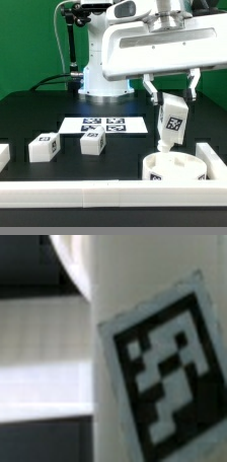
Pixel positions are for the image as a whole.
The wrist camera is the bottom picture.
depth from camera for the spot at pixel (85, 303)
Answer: About 20.7 centimetres
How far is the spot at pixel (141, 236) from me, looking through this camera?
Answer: About 8.9 centimetres
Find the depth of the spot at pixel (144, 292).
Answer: About 8.4 centimetres
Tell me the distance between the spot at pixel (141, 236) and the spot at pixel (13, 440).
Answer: About 18.1 centimetres
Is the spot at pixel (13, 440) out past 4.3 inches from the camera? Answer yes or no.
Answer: Yes
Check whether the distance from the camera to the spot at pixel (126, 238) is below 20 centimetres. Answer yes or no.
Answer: Yes
